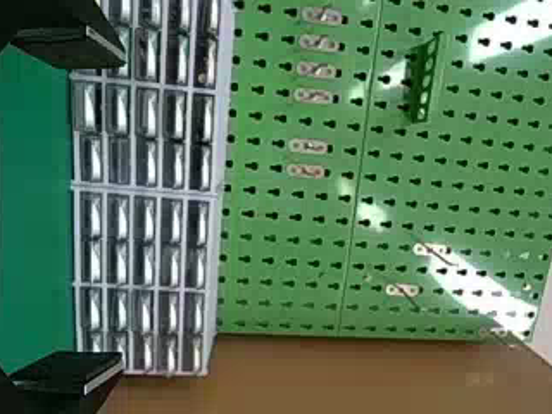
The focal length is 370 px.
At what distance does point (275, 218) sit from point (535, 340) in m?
0.827

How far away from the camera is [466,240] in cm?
80.2

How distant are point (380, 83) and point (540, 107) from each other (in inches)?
13.96

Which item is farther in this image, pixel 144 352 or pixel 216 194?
pixel 144 352

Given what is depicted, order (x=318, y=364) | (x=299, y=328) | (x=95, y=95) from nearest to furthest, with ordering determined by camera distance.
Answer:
(x=95, y=95), (x=318, y=364), (x=299, y=328)

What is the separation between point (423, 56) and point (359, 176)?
0.265 m

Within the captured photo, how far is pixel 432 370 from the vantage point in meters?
0.761

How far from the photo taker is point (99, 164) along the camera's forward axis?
65.2 centimetres

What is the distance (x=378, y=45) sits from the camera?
71.9cm

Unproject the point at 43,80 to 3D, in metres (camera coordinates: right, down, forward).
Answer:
(-0.338, -0.186, 0.574)

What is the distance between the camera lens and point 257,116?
2.489 feet

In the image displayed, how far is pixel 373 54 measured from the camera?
722 mm

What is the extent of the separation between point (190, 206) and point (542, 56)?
2.514 ft

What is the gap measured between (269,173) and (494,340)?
0.672 meters

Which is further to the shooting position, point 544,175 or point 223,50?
point 544,175

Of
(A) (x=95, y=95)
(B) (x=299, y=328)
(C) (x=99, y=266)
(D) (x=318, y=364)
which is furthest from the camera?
(B) (x=299, y=328)

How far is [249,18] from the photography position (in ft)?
2.341

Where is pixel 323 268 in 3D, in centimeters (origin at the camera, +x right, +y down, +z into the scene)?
(10.5, 13.4, 81.0)

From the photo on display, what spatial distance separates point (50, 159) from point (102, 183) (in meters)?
0.083

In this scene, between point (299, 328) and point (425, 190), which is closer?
point (425, 190)

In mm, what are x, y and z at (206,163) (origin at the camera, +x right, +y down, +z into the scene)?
(-113, -72, 625)

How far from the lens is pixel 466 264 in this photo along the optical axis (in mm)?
814

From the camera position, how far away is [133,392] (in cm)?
69.3
